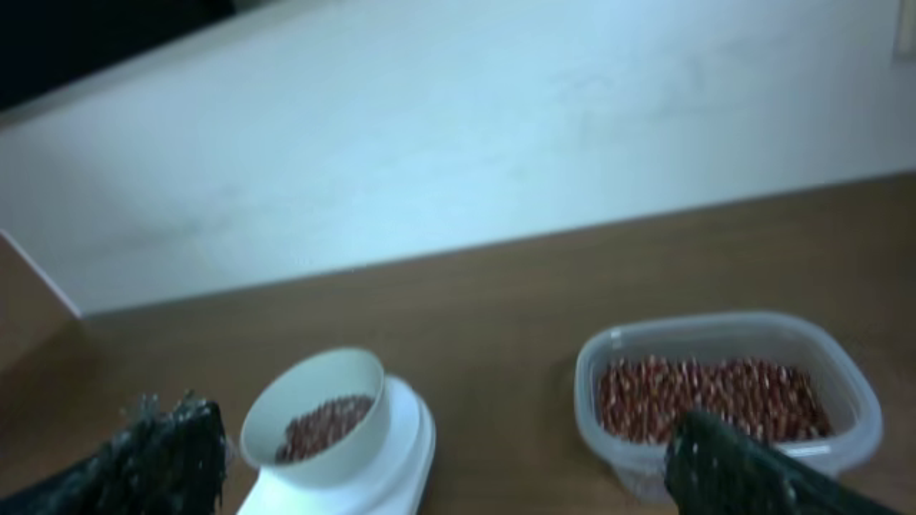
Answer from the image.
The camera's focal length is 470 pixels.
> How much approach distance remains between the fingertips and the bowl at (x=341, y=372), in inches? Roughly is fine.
10 inches
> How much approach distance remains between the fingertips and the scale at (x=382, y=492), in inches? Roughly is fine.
7 inches
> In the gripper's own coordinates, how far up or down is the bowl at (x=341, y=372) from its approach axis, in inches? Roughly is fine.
down: 8 inches
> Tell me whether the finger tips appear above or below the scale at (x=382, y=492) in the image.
above
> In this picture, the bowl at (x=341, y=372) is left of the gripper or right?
left
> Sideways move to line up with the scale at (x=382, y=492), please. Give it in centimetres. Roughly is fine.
left: 5 centimetres
